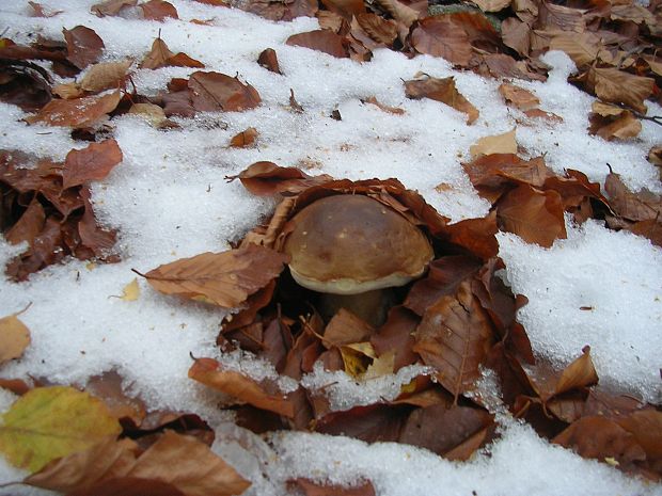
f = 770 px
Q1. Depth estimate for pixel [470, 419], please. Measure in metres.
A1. roughly 0.367m

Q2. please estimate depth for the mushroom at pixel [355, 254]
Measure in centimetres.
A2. roughly 38.9cm

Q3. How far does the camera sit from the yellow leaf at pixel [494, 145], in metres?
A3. roughly 0.526m

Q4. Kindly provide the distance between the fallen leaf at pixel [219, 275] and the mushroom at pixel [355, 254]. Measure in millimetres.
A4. roughly 71mm

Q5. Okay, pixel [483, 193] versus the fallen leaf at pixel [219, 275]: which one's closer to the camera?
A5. the fallen leaf at pixel [219, 275]

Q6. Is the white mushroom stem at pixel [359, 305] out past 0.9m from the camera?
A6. no

